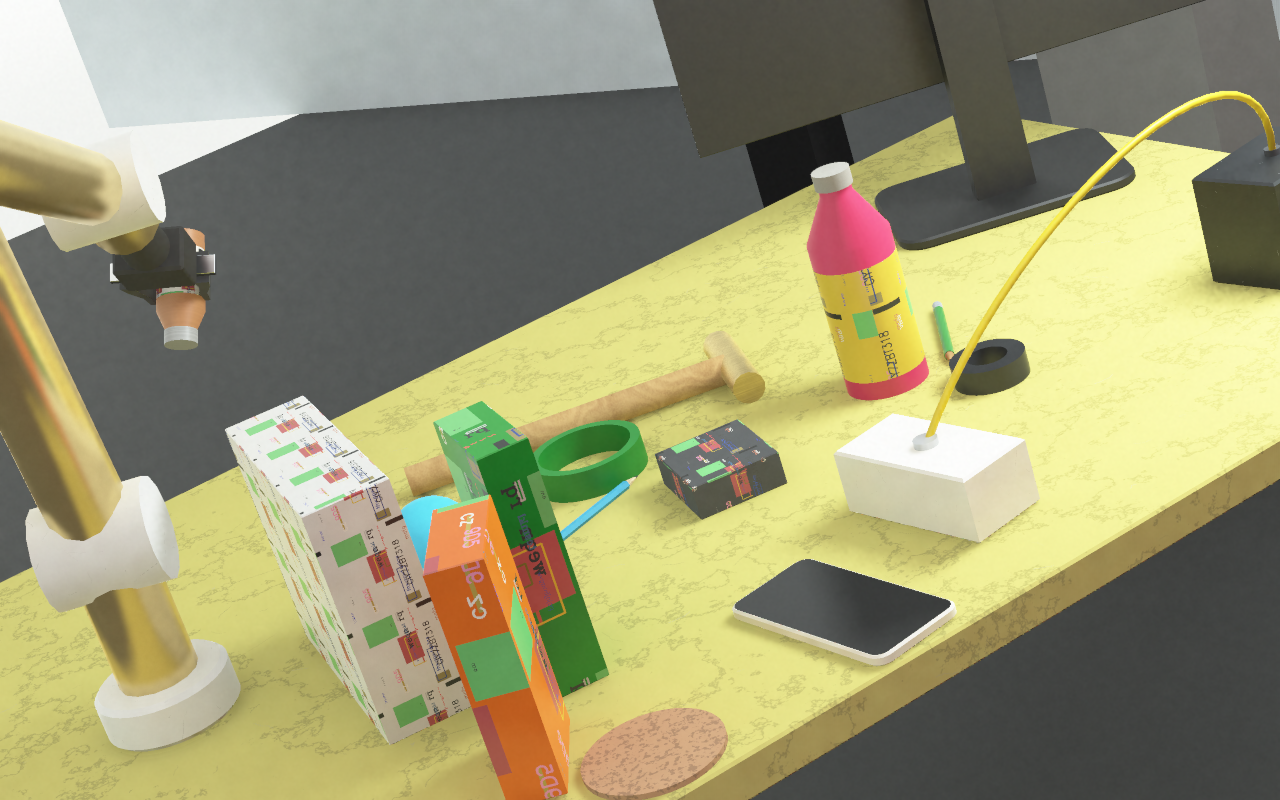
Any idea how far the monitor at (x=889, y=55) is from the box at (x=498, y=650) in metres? ~0.90 meters
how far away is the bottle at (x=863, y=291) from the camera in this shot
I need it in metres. ~1.84 meters
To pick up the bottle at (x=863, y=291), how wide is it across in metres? ~0.07 meters
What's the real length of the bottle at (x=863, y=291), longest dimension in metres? ~0.19 meters
